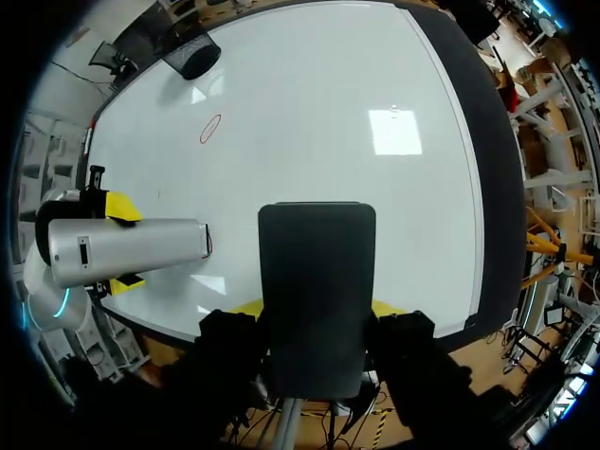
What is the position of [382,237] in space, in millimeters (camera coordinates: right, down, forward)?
(89, 13, 203)

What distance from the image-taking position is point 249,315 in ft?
0.284

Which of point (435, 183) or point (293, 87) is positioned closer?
point (435, 183)

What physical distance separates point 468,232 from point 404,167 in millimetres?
120

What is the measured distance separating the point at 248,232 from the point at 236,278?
0.061 meters

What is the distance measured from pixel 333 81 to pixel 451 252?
0.258 meters

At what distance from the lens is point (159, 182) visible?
25.1 cm

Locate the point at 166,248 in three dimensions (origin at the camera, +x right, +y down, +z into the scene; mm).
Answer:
(-128, 22, 159)

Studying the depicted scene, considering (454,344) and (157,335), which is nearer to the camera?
(454,344)

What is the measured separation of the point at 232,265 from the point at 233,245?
1.00 inches

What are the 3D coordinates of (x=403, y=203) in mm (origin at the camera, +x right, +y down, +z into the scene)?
(113, -24, 197)

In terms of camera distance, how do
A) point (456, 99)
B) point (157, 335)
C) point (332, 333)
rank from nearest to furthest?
1. point (332, 333)
2. point (456, 99)
3. point (157, 335)

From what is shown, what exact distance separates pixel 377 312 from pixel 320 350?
1.42 inches

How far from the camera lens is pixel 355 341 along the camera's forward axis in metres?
0.084

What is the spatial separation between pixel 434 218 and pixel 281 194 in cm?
17.9

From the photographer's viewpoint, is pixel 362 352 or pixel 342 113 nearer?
pixel 362 352

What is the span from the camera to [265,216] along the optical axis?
0.271 feet

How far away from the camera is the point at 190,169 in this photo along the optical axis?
0.784 feet

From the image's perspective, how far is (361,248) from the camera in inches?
3.16

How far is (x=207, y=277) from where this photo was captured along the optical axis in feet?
0.796

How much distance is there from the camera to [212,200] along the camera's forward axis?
23.4 centimetres

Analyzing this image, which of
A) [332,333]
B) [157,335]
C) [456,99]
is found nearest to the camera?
[332,333]

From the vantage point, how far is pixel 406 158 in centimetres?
19.3
